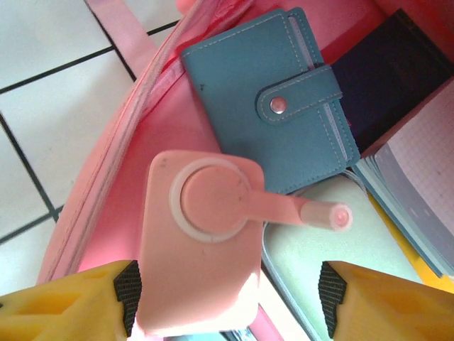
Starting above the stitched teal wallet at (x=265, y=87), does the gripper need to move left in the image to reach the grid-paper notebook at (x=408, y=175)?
no
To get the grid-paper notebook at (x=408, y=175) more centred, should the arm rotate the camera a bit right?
yes
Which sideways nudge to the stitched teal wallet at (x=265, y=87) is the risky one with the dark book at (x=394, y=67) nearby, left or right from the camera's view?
right
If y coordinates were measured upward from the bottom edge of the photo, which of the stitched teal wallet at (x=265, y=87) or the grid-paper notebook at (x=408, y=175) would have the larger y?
the stitched teal wallet
